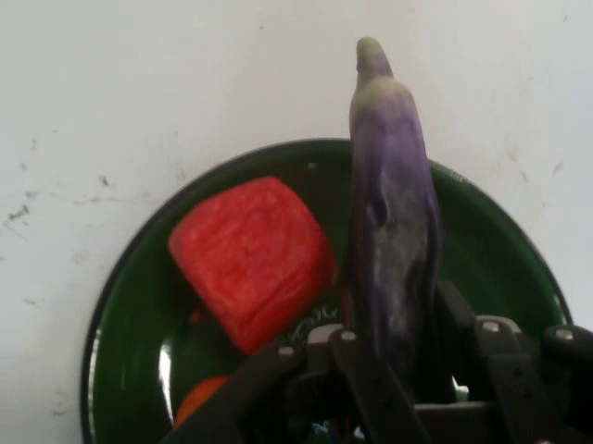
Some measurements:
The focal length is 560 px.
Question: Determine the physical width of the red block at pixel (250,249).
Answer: around 57 millimeters

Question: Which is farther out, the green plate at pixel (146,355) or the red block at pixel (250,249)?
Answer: the green plate

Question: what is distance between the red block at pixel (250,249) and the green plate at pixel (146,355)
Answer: around 82 millimeters

